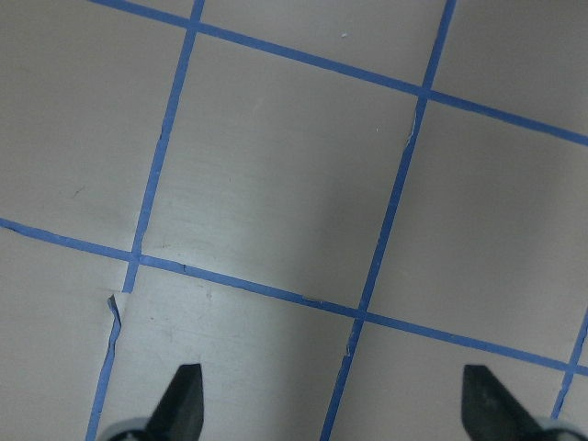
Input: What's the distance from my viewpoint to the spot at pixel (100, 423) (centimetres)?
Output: approx. 45.0 centimetres
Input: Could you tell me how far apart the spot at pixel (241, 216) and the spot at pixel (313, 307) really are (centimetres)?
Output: approx. 12.2 centimetres
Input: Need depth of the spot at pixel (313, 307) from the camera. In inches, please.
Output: approx. 17.6 inches
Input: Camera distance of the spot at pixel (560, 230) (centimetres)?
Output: approx. 45.0 centimetres
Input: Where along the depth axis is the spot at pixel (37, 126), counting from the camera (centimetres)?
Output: approx. 42.1 centimetres
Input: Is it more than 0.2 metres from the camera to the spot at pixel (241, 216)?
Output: yes
